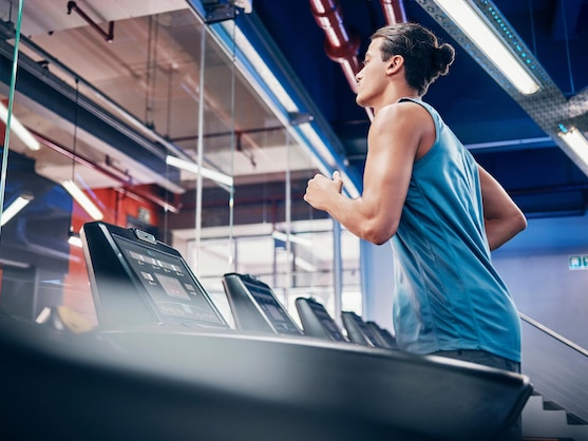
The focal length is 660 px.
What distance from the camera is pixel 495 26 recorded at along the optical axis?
358cm

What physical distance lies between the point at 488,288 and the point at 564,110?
4025 millimetres

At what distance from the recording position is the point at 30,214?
5.67m

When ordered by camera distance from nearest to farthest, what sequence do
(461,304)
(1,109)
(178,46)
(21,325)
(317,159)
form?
1. (21,325)
2. (461,304)
3. (1,109)
4. (178,46)
5. (317,159)

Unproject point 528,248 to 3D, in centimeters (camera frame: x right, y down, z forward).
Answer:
(369, 44, 1051)

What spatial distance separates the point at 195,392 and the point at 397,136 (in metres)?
0.73

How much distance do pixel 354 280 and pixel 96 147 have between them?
458 cm

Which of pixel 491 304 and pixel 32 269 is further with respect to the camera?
pixel 32 269

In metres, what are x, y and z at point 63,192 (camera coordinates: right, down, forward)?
(-2.28, -0.28, 6.53)

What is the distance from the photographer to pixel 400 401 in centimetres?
49

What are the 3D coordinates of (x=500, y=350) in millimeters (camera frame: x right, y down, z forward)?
(346, 218, 1115)

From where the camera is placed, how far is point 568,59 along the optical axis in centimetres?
631

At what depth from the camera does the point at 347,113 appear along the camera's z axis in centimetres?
762

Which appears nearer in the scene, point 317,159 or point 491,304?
point 491,304

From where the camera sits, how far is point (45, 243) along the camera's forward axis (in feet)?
19.8

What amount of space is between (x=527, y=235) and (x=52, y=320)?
427 inches

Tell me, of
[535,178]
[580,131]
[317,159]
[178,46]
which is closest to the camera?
[580,131]

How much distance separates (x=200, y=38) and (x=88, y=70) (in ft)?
4.64

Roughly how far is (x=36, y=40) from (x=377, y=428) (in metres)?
5.62

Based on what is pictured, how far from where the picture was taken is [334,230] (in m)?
9.26

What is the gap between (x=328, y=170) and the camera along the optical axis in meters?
8.31

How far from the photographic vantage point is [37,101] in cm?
549
